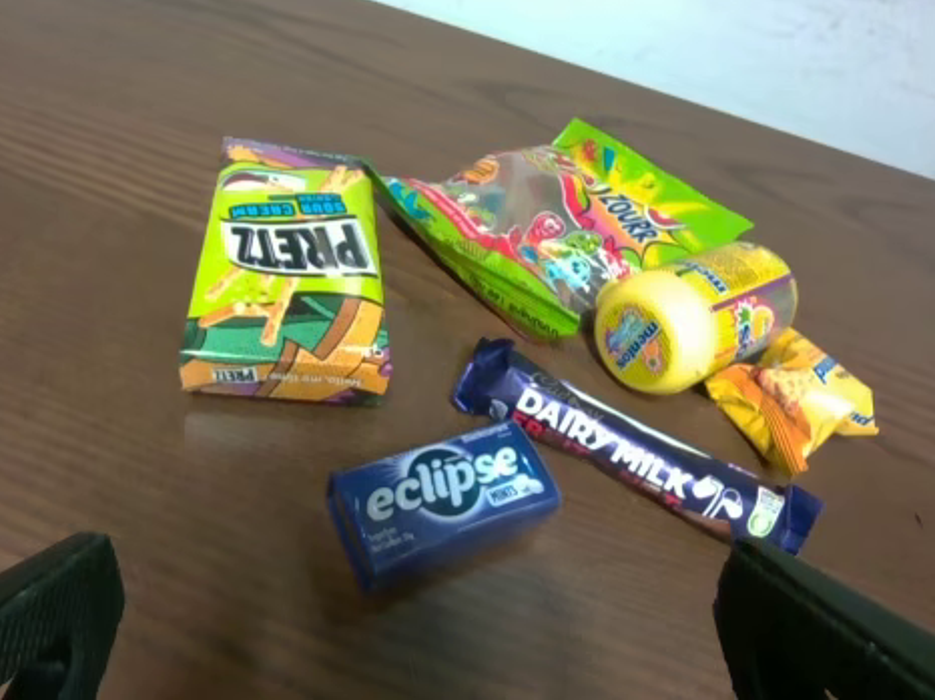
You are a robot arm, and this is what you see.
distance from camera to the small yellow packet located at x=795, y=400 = 27.5 centimetres
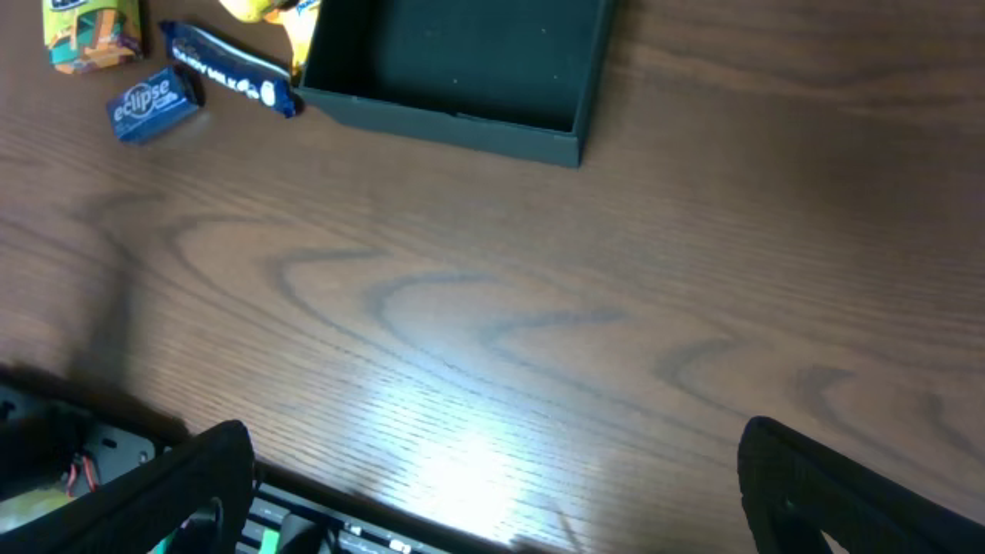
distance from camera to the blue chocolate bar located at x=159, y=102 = 43.2 centimetres
